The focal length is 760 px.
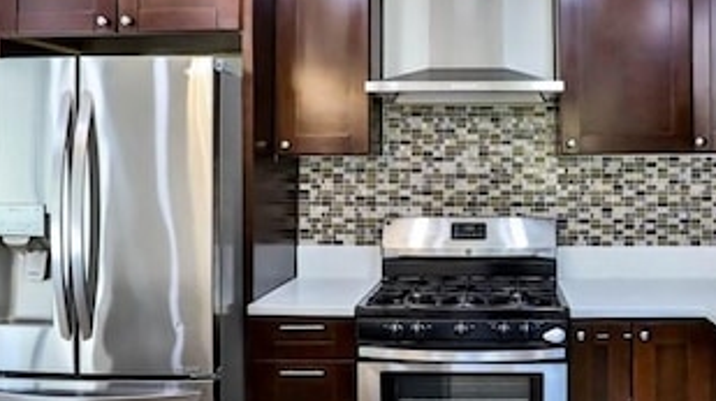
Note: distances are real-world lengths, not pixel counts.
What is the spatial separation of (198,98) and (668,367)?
1.90 m

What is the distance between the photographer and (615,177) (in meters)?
3.20

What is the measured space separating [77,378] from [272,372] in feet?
2.12

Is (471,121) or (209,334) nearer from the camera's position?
(209,334)

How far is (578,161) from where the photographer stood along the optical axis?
3.24 m

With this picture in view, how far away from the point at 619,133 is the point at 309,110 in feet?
4.14

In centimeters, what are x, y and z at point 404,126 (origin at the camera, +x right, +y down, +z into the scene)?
(22, -33, 339)

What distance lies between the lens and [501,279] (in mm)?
3216

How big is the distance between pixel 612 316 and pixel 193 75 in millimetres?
1674

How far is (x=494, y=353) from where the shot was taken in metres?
2.64

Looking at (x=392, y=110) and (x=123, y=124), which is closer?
(x=123, y=124)

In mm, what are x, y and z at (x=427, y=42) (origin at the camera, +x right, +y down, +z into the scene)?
(308, -679, 3257)

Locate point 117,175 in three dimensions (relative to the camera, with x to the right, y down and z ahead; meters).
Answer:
(-0.80, -0.09, 2.75)

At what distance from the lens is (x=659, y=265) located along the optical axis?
3170 millimetres

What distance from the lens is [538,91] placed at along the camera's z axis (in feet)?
9.58

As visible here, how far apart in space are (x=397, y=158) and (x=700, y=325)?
1.49 m

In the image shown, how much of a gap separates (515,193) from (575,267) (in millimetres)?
425

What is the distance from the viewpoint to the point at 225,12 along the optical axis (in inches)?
116

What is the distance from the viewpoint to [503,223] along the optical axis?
3.24m

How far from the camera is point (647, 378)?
2583 mm

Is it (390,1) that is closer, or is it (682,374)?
(682,374)
